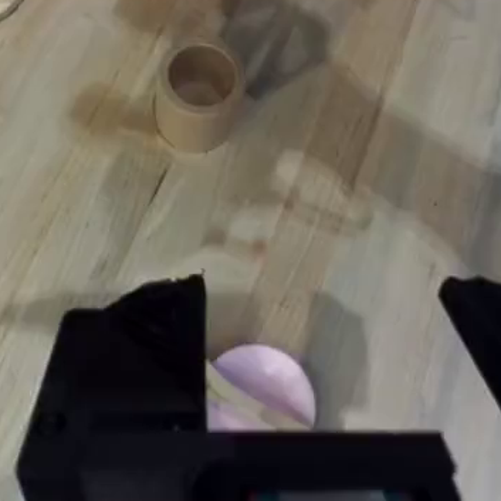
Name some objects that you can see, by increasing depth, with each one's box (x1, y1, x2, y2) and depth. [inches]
pink plate: [207, 345, 315, 430]; 13.6 in
wooden cup: [155, 40, 246, 152]; 14.4 in

